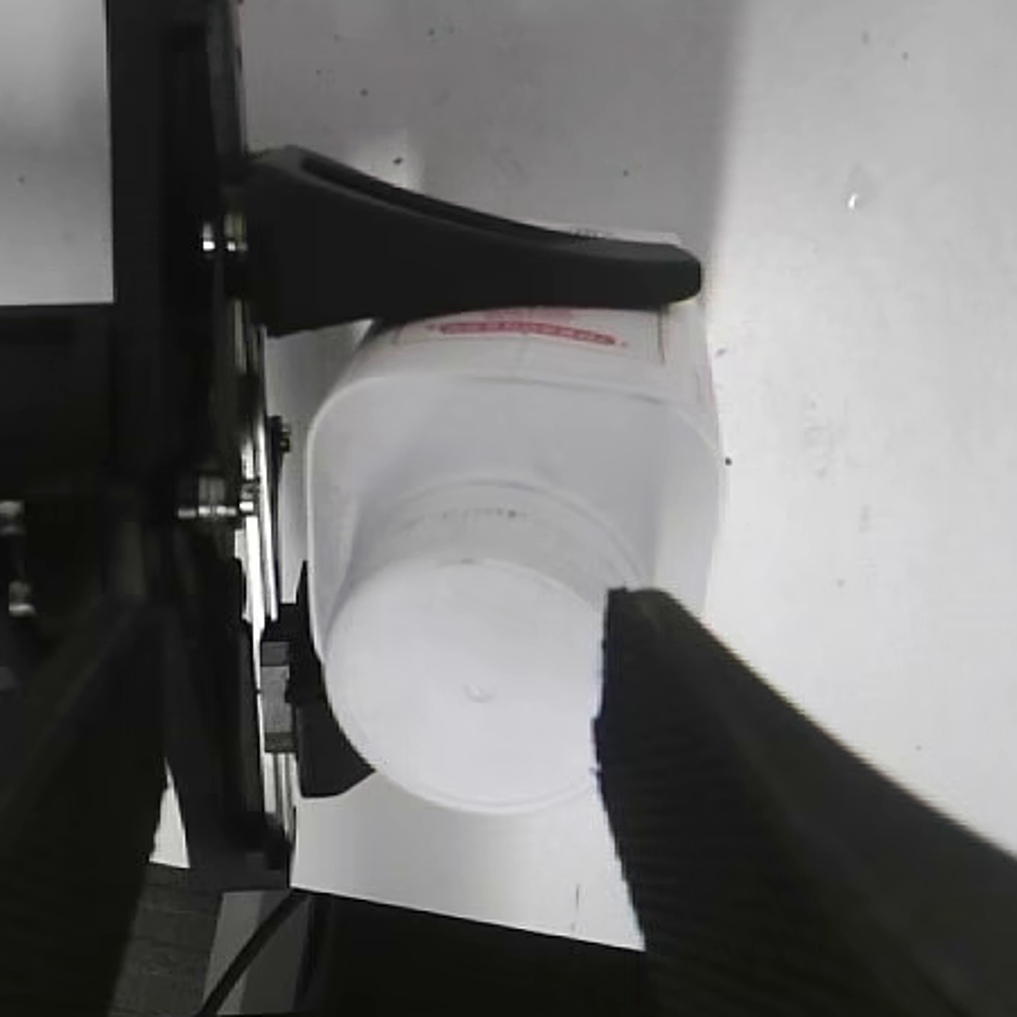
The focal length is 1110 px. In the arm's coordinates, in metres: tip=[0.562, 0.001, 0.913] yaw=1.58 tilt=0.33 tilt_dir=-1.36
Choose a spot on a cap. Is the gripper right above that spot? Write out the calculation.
Cap: pixel (468, 676)
Spot straight below the gripper: (402, 638)
Gap right in the picture ≈ 0.008 m
Gap up in the picture ≈ -0.003 m
Picture right, in the arm's axes = (cos(yaw), sin(yaw)) = (cos(1.58), sin(1.58)) = (-0.009, 1.000)
Picture up, in the arm's axes = (-sin(yaw), cos(yaw)) = (-1.000, -0.009)
Move = gap right × picture right + gap up × picture up = 0.008 × (-0.009, 1.000) + (-0.003) × (-1.000, -0.009) = (0.003, 0.008) m
Target = tip + move = (0.562, 0.001) + (0.003, 0.008) = (0.565, 0.009) m
Distance to move = √(0.003² + 0.008²) = 0.009 m
Lined up (within 0.02 m)? 0.009 < 0.02, so yes
